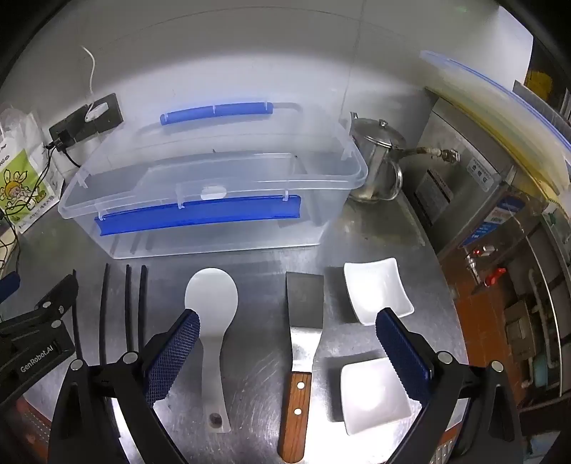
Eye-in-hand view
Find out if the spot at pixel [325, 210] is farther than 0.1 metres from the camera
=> Yep.
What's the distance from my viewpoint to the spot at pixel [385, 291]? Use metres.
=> 0.291 metres.
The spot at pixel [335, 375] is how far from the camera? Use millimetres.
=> 244 millimetres.
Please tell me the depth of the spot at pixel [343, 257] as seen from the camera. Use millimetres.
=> 344 millimetres.
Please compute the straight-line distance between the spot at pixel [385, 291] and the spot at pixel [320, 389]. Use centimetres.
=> 16.5 centimetres.
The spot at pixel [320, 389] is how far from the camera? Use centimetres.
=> 23.2 centimetres.
